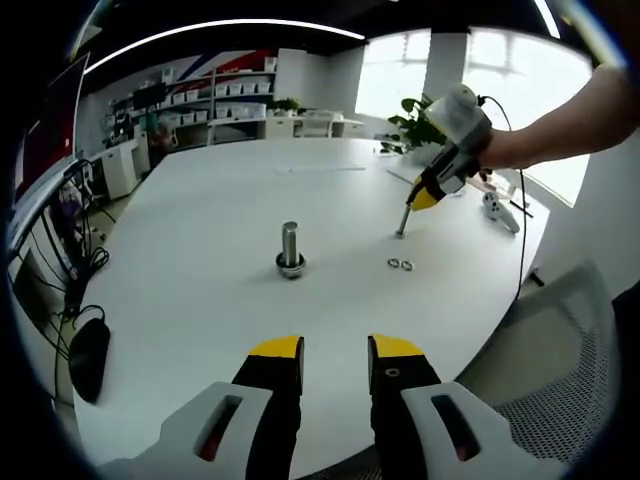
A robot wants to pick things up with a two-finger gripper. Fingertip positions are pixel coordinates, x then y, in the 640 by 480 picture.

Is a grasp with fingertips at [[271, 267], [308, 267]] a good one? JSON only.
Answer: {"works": false, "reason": "misses"}

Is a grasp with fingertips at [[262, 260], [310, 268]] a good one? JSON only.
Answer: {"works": false, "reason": "misses"}

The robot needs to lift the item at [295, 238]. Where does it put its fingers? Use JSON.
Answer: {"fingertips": [[273, 249], [306, 248]]}

